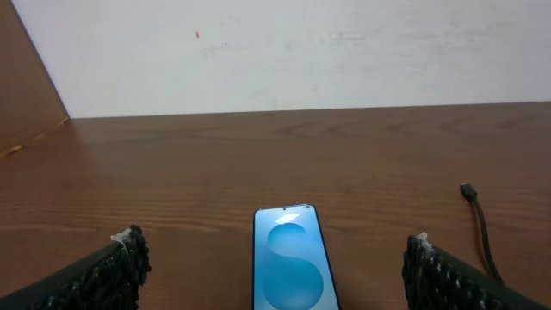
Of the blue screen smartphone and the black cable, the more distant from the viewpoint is the black cable.
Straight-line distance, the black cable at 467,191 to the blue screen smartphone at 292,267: 242 mm.
